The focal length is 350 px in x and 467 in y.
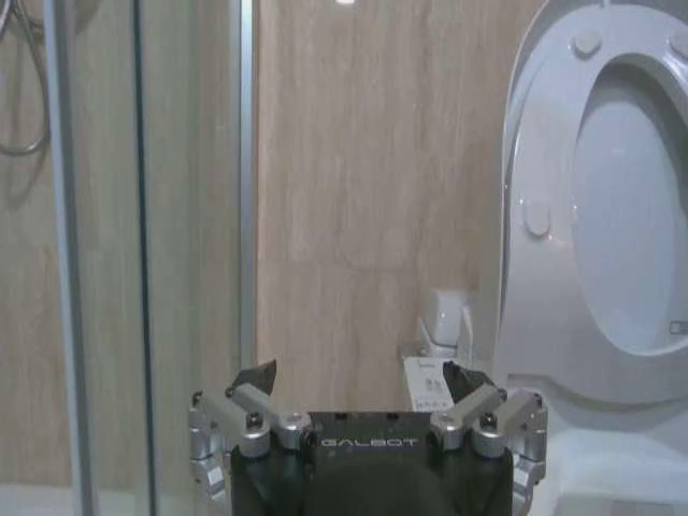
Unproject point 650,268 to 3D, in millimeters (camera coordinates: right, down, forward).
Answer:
(442, 6, 511)

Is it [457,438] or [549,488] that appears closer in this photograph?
[457,438]

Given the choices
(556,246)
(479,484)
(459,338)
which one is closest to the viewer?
(479,484)

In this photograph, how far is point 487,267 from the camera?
0.499 meters

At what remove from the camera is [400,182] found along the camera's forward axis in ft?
2.623

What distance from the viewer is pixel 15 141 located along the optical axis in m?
0.777

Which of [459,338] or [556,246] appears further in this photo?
[459,338]

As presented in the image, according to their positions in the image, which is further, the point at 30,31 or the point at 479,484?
the point at 30,31

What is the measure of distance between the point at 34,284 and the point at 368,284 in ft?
2.532

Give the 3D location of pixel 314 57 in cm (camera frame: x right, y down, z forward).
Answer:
(-7.7, -34.2, 77.8)

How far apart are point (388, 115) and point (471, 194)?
0.232 meters

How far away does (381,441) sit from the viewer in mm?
124

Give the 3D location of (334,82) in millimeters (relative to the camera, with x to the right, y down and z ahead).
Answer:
(-32, -301, 781)

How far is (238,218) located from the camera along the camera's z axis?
0.765 metres

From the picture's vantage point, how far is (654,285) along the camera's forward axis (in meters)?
0.509

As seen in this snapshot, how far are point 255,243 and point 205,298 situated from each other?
155 millimetres

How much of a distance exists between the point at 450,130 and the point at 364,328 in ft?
1.285

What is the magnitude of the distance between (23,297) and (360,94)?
853 millimetres

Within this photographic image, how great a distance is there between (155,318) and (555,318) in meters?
0.520

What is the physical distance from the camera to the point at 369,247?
81.4 cm

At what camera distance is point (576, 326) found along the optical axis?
1.490ft

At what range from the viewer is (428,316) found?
724 millimetres

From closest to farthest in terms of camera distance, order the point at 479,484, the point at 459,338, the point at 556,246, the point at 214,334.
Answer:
1. the point at 479,484
2. the point at 556,246
3. the point at 459,338
4. the point at 214,334
